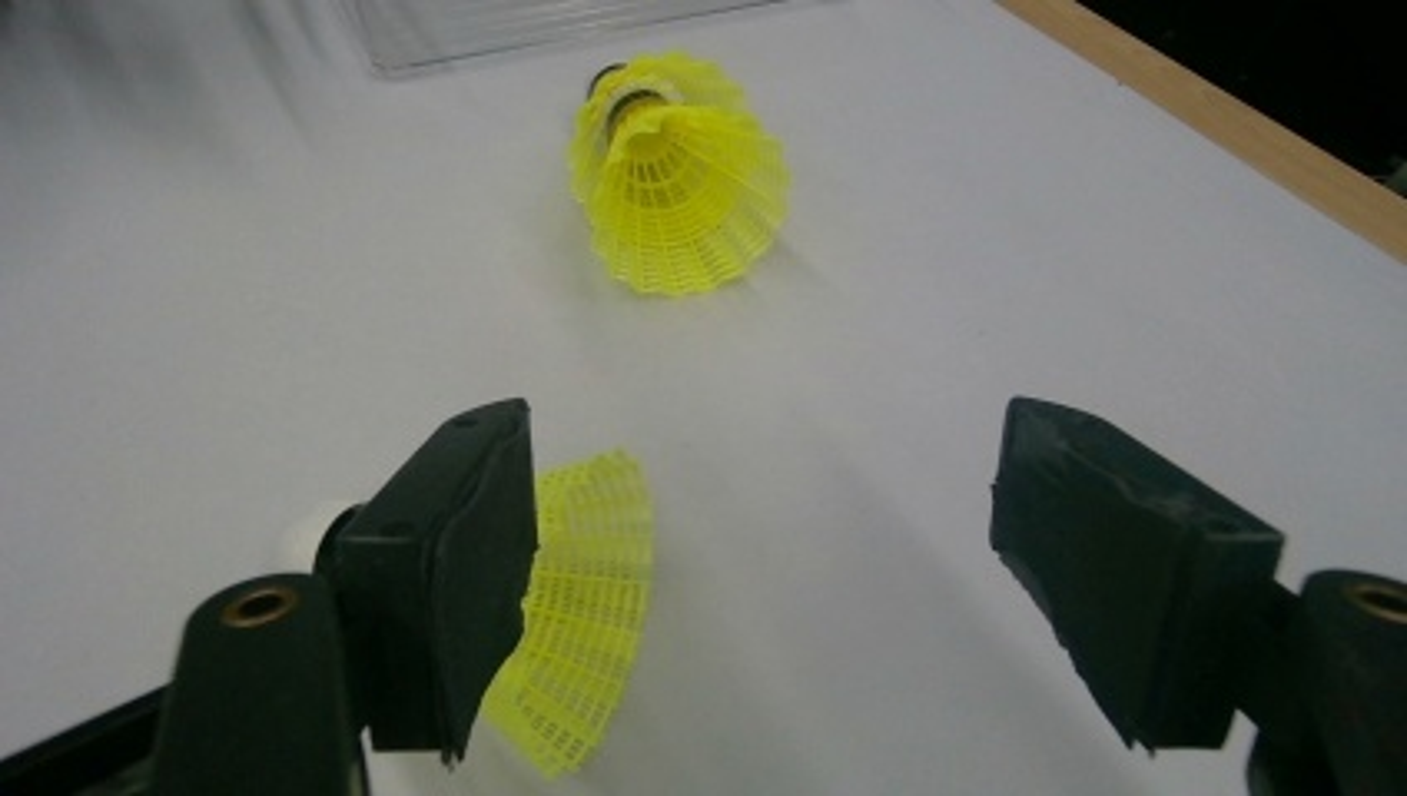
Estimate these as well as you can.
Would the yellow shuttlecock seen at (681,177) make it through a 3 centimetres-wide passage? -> no
